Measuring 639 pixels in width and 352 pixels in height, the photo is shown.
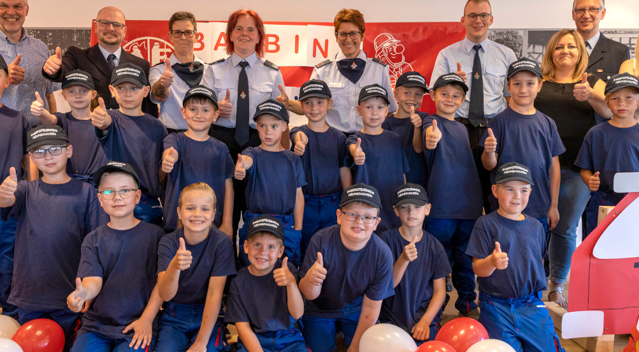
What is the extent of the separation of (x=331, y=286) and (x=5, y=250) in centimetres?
209

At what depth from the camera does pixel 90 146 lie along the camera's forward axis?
3.50 meters

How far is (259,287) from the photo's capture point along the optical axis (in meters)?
2.94

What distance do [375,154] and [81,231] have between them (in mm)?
1884

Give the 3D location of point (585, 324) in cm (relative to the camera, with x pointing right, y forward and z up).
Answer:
(156, 305, -87)

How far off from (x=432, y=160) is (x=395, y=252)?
766mm

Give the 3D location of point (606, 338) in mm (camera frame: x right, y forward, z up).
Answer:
(1717, 3109, -971)

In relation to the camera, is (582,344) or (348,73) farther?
(348,73)

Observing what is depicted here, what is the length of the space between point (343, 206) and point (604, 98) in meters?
2.18

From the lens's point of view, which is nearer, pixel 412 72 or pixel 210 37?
pixel 412 72

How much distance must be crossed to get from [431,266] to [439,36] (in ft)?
10.2

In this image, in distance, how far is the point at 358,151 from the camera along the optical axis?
3366 mm

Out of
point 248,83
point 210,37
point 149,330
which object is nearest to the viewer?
point 149,330

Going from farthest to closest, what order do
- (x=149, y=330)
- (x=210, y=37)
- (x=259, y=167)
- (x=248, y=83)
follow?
(x=210, y=37)
(x=248, y=83)
(x=259, y=167)
(x=149, y=330)

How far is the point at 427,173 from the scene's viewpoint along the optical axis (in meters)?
3.75

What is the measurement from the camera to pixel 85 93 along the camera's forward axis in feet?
11.7

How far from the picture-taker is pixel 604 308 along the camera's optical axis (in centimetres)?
306

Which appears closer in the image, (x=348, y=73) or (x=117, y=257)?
(x=117, y=257)

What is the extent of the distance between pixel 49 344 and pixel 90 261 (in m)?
0.49

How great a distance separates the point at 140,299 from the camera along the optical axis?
298cm

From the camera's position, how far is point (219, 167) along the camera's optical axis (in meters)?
3.42

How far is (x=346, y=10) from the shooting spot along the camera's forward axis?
425 cm

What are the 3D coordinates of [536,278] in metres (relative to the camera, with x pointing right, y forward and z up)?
(1.29, 3.10, -0.61)
